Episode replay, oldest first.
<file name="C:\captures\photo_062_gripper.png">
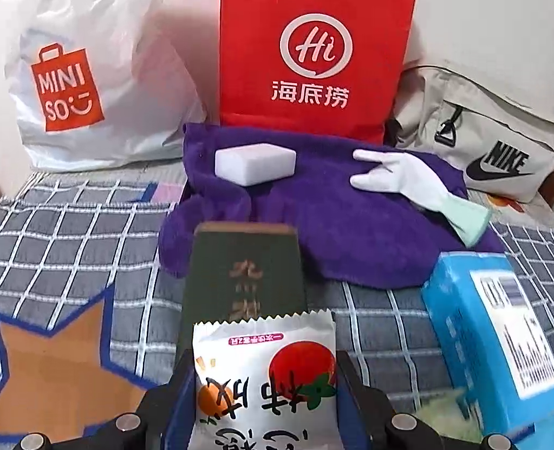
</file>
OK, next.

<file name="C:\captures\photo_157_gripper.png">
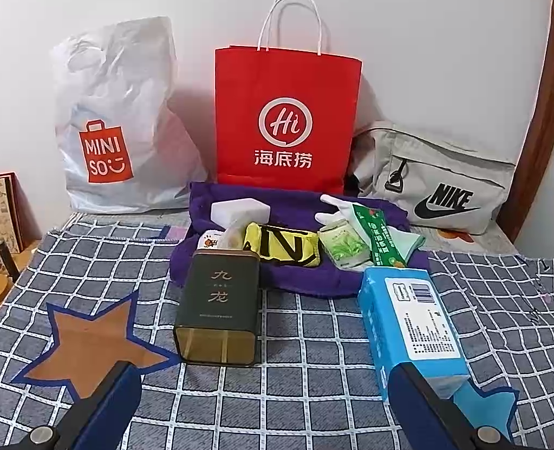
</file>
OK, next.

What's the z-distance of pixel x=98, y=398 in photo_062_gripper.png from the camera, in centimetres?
18.8 cm

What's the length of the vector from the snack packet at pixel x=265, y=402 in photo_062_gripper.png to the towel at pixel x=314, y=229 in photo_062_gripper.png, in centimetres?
24.3 cm

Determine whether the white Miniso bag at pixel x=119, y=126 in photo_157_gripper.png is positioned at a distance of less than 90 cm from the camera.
yes

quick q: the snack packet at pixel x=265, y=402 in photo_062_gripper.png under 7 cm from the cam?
no

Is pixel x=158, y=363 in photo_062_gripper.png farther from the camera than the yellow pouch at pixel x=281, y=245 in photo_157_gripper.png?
no

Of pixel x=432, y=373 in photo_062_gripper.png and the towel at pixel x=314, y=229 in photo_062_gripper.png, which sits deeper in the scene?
the towel at pixel x=314, y=229 in photo_062_gripper.png

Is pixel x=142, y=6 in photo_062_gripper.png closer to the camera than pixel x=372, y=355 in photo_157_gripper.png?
yes

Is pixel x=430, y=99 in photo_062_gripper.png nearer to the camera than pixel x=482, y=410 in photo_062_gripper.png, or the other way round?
pixel x=482, y=410 in photo_062_gripper.png

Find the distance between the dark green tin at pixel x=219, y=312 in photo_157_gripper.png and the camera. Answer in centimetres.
30.5 cm

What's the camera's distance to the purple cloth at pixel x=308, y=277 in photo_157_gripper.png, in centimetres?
40.5 cm

